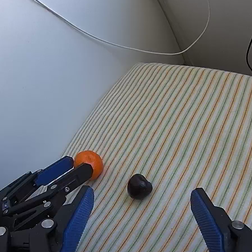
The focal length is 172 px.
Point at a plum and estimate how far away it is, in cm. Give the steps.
Position in the image: (139, 186)
Endpoints: (129, 178), (147, 196)
Apparent span = sqrt((147 - 129)**2 + (196 - 178)**2) = 25 px
Actual span ~ 2.3 cm
Distance from the camera = focal length * actual span / apparent span = 172 * 2.3 / 25 = 15.8 cm
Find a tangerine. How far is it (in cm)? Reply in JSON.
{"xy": [91, 161], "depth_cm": 19.3}
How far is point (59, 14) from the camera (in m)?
0.184
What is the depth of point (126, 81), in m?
0.277
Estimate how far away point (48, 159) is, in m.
0.263
